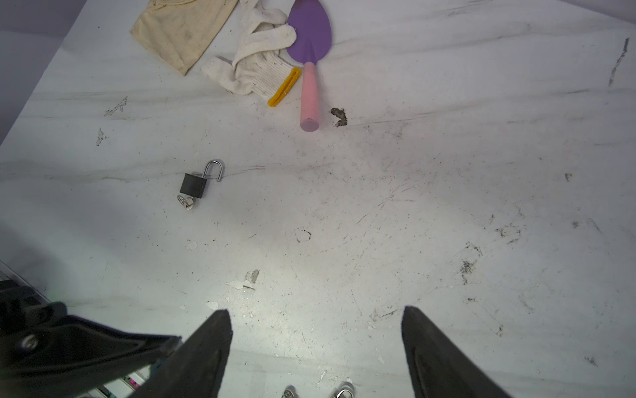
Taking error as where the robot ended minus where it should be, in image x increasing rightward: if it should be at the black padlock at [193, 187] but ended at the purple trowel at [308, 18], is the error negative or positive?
positive
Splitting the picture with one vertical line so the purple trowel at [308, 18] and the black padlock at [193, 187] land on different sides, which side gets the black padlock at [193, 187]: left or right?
left
